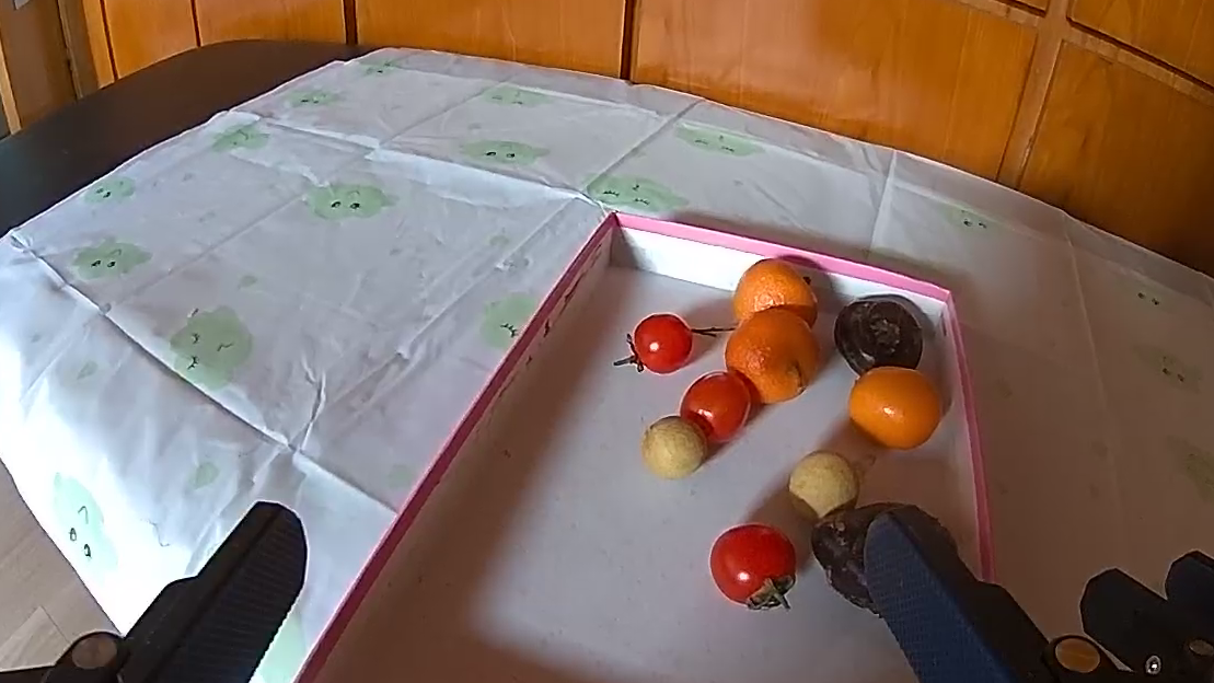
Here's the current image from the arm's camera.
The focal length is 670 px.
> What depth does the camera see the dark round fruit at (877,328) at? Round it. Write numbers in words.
Twenty-nine centimetres.
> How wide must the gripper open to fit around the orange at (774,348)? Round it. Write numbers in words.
Four centimetres.
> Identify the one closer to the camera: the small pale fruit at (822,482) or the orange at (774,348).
The small pale fruit.
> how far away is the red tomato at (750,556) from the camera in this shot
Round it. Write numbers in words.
Twenty centimetres.
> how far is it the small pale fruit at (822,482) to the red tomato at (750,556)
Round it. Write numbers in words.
Four centimetres.
